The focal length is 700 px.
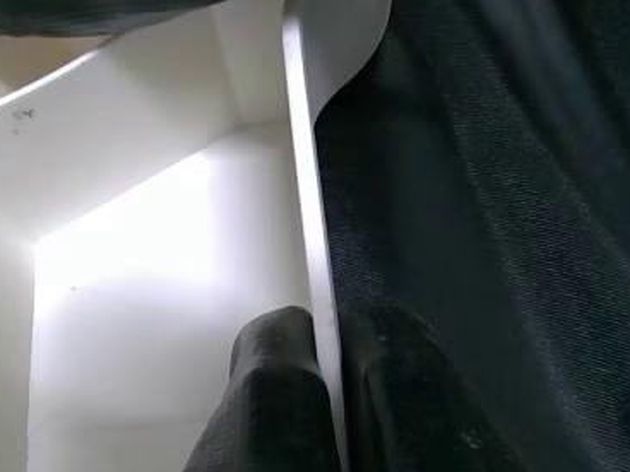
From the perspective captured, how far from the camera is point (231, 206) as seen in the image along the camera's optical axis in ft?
0.514

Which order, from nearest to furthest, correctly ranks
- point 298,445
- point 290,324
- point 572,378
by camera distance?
point 298,445, point 290,324, point 572,378

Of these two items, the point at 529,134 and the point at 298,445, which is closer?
the point at 298,445

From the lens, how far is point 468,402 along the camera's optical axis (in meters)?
0.070

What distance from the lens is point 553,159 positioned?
13.8 centimetres

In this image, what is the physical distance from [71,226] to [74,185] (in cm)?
1.3

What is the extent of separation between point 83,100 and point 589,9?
0.346ft

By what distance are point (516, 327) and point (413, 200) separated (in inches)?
1.22

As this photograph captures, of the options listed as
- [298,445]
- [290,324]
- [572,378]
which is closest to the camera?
[298,445]

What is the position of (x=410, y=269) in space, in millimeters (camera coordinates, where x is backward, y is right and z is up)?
(-132, 18, -6)

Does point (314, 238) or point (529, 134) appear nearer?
point (314, 238)

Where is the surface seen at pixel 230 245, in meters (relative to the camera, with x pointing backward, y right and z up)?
(-0.153, -0.019, -0.002)

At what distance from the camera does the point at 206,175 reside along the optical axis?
6.36 inches

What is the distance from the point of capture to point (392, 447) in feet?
0.208

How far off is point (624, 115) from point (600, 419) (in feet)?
0.201

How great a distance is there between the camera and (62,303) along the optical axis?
0.154 meters

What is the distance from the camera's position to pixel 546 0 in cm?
15.3

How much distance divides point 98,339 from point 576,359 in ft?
0.317

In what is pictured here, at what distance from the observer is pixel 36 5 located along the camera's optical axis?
3.58 inches

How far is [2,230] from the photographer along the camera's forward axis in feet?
0.490

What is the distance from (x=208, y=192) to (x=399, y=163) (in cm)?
4.5

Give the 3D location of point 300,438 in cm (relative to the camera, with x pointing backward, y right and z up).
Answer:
(-6.1, -0.1, -1.8)

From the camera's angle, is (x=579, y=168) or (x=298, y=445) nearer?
(x=298, y=445)
